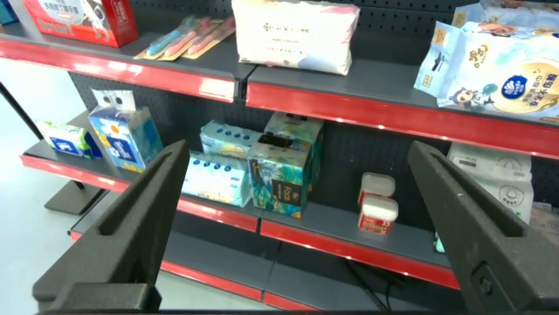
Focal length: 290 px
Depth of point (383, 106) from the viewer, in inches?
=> 17.1 inches.
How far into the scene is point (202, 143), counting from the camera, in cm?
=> 90.4 centimeters.
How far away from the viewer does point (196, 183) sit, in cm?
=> 73.3 centimeters.
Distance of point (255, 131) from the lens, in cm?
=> 82.1 centimeters.
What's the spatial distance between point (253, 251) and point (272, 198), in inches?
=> 15.5 inches.
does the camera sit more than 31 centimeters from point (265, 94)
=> Yes.
